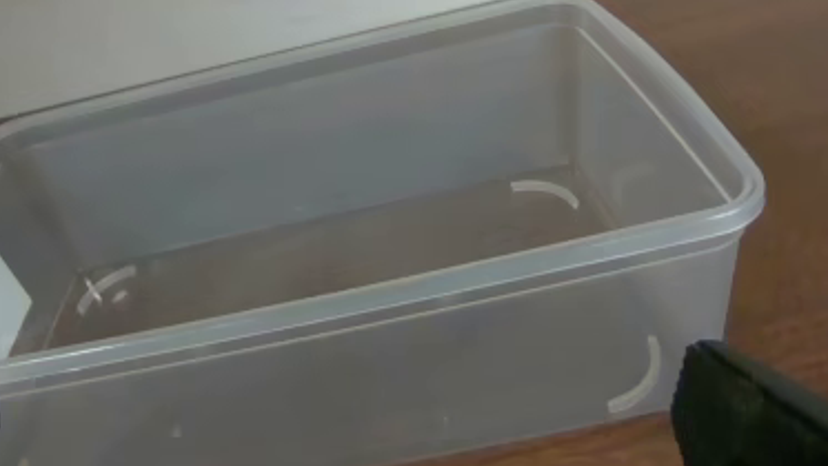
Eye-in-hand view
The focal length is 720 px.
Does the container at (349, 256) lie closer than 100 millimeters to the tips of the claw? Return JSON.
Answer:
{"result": false}
